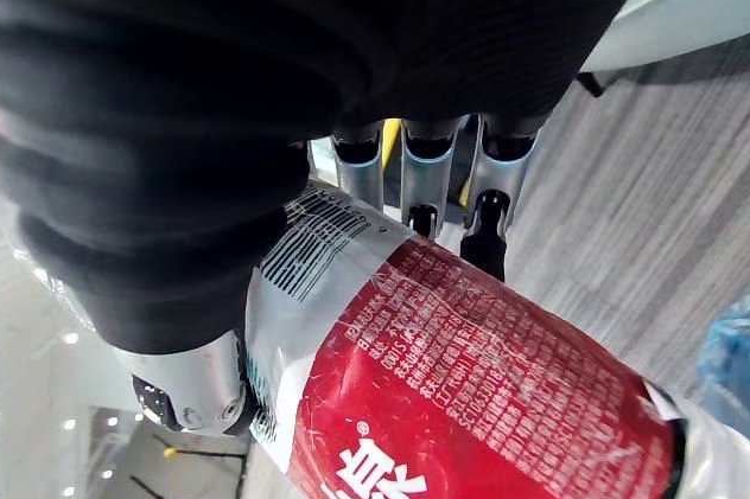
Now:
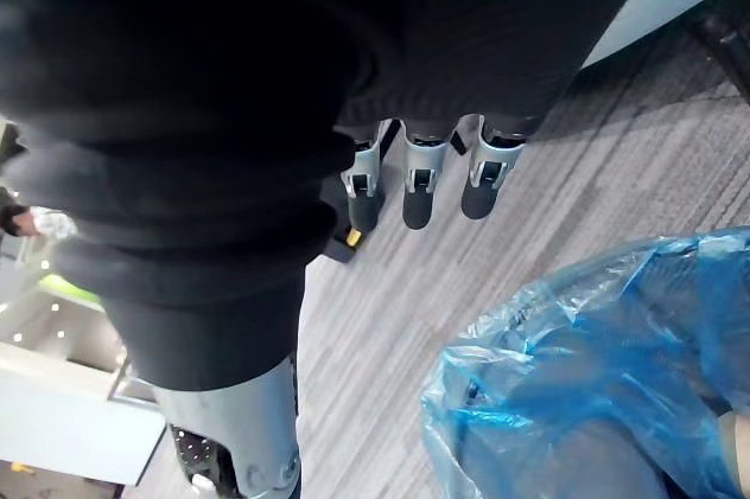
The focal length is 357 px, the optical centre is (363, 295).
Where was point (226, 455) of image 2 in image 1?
on the gripper
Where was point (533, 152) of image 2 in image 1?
[696, 92]
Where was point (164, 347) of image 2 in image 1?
on the gripper
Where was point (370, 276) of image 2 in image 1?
hidden
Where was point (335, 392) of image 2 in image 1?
hidden
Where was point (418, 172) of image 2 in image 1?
moved
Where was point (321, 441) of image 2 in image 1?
hidden
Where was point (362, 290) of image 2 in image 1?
hidden
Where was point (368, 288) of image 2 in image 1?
hidden
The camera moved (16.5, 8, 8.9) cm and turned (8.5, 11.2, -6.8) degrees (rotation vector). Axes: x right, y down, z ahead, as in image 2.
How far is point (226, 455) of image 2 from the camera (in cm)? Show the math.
Match in image 1: it moves with the camera, so can't triangulate
Depth by eye ≈ 7.5 cm
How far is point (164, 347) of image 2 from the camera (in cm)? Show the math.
Match in image 1: it moves with the camera, so can't triangulate
Depth by eye ≈ 6.3 cm
